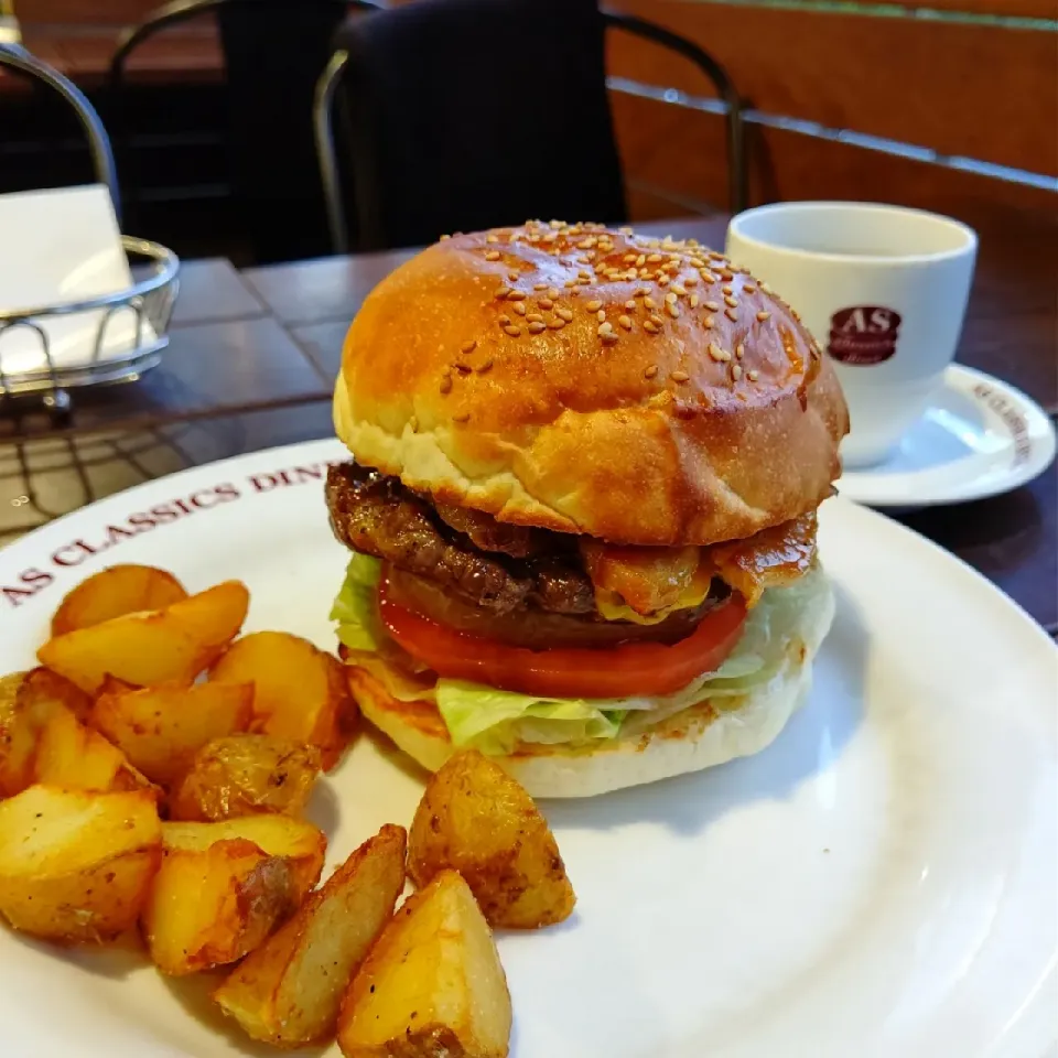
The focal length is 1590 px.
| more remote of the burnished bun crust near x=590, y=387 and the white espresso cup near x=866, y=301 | The white espresso cup |
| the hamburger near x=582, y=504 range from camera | 32.2 centimeters |
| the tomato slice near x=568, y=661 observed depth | 34.6 centimeters |
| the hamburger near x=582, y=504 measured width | 10.7 centimeters |
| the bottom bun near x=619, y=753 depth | 33.9 centimeters |
